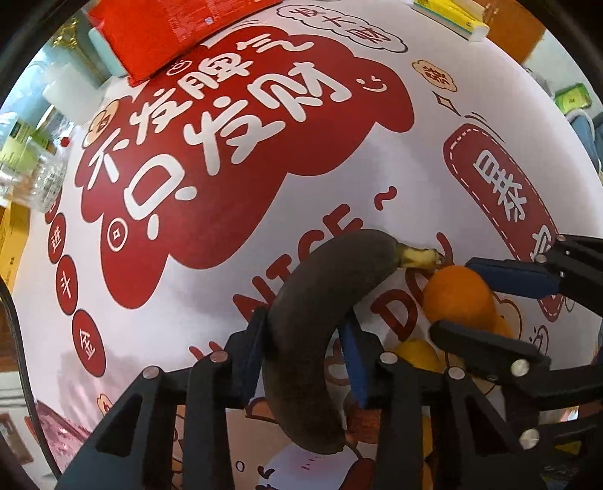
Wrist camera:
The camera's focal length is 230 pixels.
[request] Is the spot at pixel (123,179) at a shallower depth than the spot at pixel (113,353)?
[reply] no
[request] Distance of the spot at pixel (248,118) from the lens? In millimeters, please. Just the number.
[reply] 156
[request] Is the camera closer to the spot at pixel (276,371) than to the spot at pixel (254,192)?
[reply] yes
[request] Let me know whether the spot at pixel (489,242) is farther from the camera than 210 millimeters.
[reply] no
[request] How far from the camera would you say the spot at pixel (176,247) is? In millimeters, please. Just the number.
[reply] 140
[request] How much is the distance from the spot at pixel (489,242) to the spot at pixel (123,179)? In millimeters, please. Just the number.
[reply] 306
